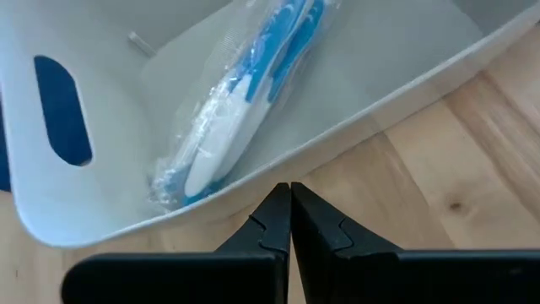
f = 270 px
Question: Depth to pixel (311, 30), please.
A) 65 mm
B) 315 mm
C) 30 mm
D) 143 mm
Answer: D

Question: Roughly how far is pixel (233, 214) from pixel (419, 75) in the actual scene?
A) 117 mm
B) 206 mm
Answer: A

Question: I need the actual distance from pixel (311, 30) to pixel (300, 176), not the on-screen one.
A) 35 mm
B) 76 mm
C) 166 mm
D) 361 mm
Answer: B

